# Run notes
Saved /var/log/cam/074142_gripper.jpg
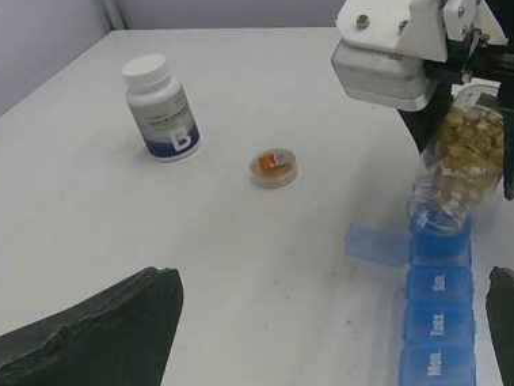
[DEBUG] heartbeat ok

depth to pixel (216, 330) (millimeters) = 348
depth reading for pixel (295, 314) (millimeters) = 343
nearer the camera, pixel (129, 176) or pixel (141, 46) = pixel (129, 176)
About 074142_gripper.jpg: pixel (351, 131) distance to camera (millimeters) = 488
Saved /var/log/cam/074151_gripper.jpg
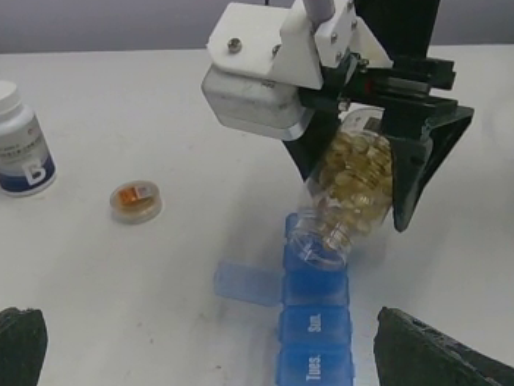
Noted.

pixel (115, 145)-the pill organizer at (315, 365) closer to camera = pill organizer at (315, 365)
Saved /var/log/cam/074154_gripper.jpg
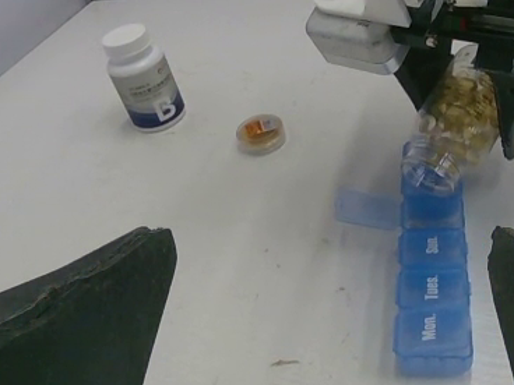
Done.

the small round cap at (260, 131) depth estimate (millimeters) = 451
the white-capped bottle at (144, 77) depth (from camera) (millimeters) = 477
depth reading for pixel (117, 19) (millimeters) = 735
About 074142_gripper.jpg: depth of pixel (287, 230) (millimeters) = 405
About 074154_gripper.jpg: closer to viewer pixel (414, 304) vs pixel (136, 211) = pixel (414, 304)
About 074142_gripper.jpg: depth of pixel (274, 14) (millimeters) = 751
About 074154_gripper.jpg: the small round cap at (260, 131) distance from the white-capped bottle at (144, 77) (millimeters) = 112
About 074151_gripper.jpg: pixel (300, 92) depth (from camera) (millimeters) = 225
